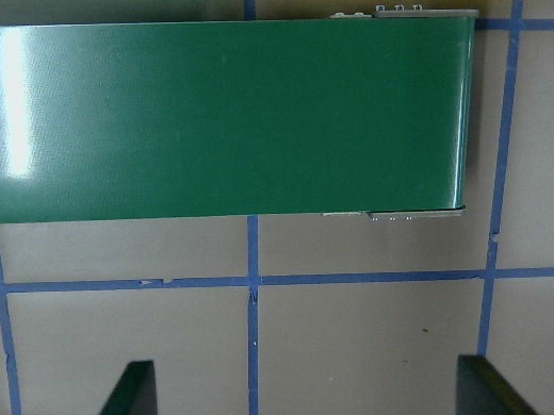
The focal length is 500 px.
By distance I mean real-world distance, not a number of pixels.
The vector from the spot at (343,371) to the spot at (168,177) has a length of 284 mm.
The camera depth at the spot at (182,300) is 491 mm.
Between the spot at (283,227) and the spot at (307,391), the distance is 183 mm.
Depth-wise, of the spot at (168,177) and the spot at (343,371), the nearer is the spot at (168,177).
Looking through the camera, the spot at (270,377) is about 521 mm away.
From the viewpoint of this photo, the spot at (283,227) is 477 mm away.
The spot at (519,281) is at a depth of 510 mm.
